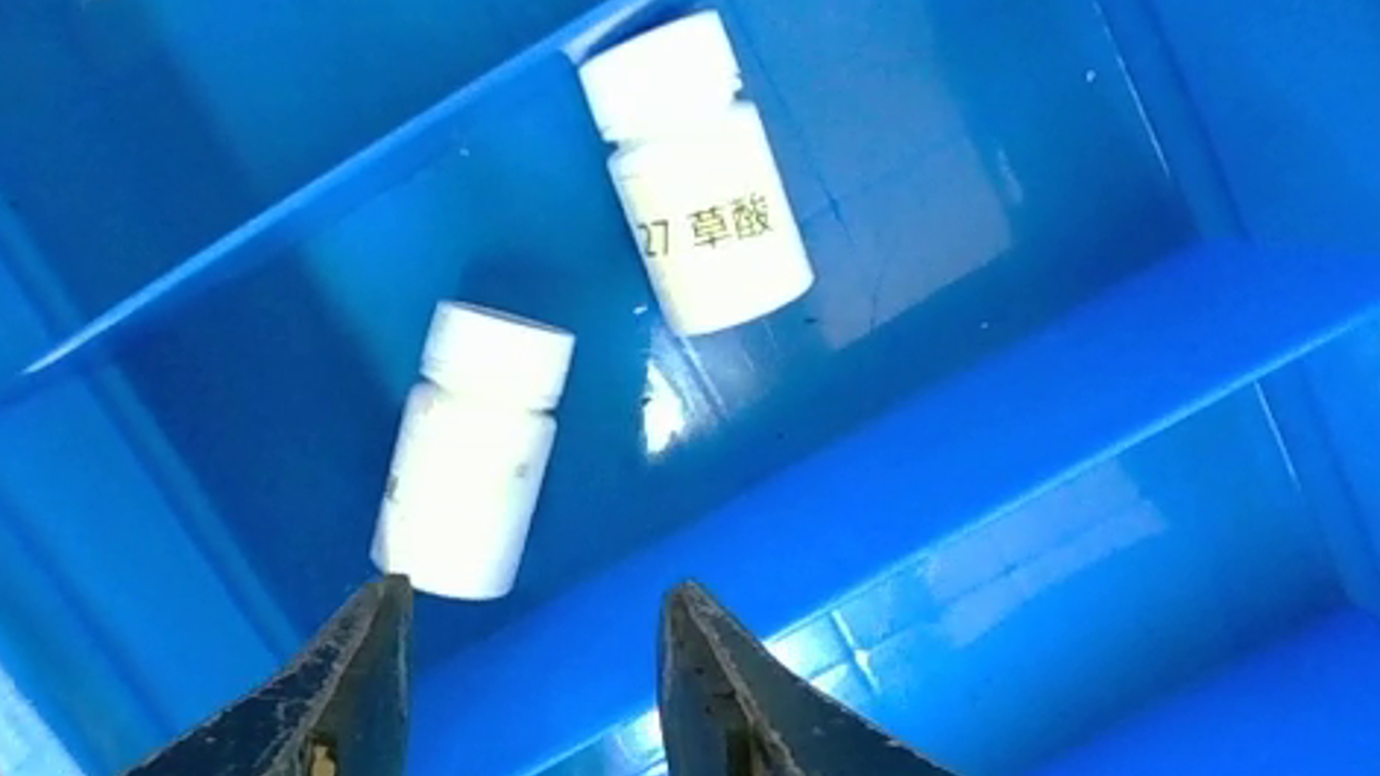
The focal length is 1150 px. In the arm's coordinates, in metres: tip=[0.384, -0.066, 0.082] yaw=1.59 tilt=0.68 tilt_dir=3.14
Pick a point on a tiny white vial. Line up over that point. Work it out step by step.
Tiny white vial: at (479, 414)
Spot straight below the gripper: (528, 526)
Gap right in the image ~ -0.008 m
Gap up in the image ~ 0.019 m
Image right, in the arm's axes = (cos(yaw), sin(yaw)) = (cos(1.59), sin(1.59)) = (-0.019, 1.000)
Image up, in the arm's axes = (-sin(yaw), cos(yaw)) = (-1.000, -0.019)
Move = gap right * image right + gap up * image up = -0.008 * (-0.019, 1.000) + 0.019 * (-1.000, -0.019) = (-0.019, -0.008) m
Goal = tip + move = (0.384, -0.066) + (-0.019, -0.008) = (0.365, -0.074) m
Length of the move = sqrt((-0.019)**2 + (-0.008)**2) = 0.021 m
Lined up before the move (within 0.02 m)? 0.021 >= 0.02, so no
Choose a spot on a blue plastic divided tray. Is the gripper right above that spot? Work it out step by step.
Blue plastic divided tray: at (80, 112)
Spot straight below the gripper: (528, 526)
Gap right in the image ~ -0.075 m
Gap up in the image ~ 0.067 m
Image right, in the arm's axes = (cos(yaw), sin(yaw)) = (cos(1.59), sin(1.59)) = (-0.019, 1.000)
Image up, in the arm's axes = (-sin(yaw), cos(yaw)) = (-1.000, -0.019)
Move = gap right * image right + gap up * image up = -0.075 * (-0.019, 1.000) + 0.067 * (-1.000, -0.019) = (-0.066, -0.076) m
Goal = tip + move = (0.384, -0.066) + (-0.066, -0.076) = (0.318, -0.142) m
Length of the move = sqrt((-0.066)**2 + (-0.076)**2) = 0.101 m
Lined up (within 0.02 m)? 0.101 >= 0.02, so no
